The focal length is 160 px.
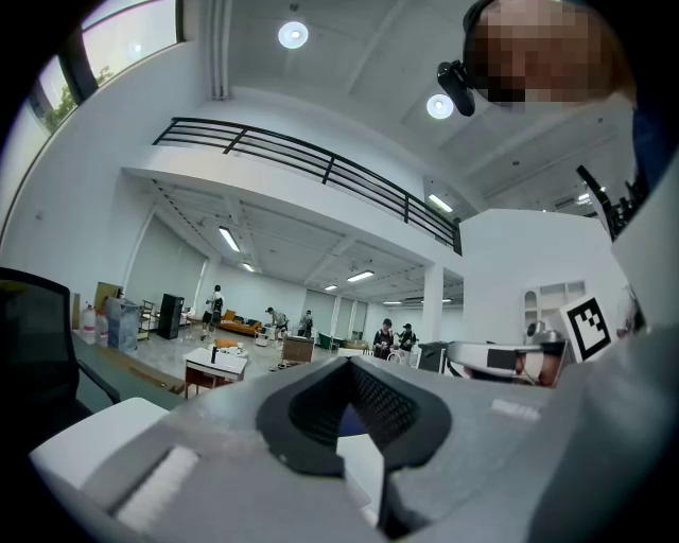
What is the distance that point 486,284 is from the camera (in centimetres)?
224.1

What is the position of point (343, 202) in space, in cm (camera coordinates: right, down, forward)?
(-1.6, -95.7, 195.4)

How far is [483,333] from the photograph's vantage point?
6.764 feet

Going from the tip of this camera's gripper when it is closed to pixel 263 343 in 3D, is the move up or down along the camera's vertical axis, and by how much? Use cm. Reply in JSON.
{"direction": "down", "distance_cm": 213.3}

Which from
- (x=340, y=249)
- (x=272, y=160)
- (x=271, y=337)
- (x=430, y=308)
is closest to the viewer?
(x=272, y=160)

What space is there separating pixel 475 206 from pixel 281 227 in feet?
16.965

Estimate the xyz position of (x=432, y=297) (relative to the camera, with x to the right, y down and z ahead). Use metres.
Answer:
(1.423, 0.351, 2.392)

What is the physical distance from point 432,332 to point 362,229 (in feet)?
6.145

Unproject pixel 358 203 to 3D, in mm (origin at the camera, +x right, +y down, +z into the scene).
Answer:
(183, -983, 2036)

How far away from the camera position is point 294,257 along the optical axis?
394.7cm

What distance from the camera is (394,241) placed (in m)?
2.175

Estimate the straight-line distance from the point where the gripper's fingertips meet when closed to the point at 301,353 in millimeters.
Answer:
4329

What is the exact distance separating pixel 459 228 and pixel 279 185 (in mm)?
3565

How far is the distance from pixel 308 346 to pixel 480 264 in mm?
4290

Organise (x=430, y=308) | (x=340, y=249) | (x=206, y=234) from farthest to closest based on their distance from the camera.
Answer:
(x=206, y=234), (x=340, y=249), (x=430, y=308)

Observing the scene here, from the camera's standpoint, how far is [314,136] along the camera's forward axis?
7.617 feet

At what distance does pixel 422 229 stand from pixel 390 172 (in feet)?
4.385

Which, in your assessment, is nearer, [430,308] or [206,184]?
[206,184]

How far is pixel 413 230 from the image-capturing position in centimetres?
235.4

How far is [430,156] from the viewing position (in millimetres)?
3014

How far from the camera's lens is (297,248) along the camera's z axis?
341.8cm

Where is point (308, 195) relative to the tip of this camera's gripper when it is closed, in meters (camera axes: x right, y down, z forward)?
(-0.446, -1.026, 1.678)

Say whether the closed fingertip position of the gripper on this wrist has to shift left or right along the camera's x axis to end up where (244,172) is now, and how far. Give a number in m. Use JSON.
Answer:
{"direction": "left", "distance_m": 1.191}

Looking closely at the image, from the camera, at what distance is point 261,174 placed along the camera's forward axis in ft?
5.240

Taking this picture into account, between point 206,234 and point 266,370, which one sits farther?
point 206,234

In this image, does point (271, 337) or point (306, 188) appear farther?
point (271, 337)

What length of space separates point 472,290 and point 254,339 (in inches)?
246.59
